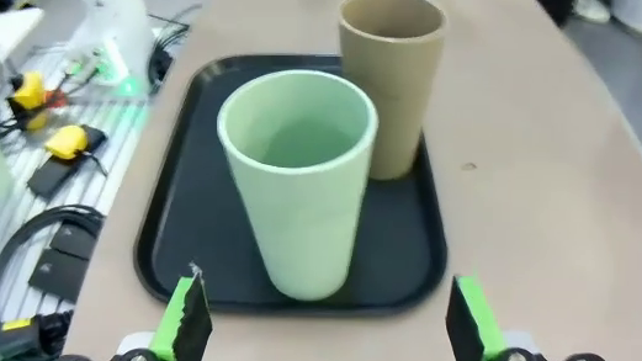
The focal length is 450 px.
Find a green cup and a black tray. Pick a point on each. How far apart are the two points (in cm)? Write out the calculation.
Green cup: at (295, 179), depth ≈ 21.8 cm
Black tray: at (174, 222), depth ≈ 39.3 cm
Gap across the image ≈ 13.1 cm
Depth gap = 39.3 − 21.8 = 17.5 cm
Total distance = √(gap across the image² + depth gap²) = √(13.1² + 17.5²) = 21.9 cm
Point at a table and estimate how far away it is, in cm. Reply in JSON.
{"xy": [537, 184], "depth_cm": 42.0}
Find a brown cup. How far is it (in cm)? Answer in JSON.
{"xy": [394, 74], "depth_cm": 32.4}
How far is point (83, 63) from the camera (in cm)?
73.5
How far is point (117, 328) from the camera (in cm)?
31.8
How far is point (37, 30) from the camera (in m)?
2.42
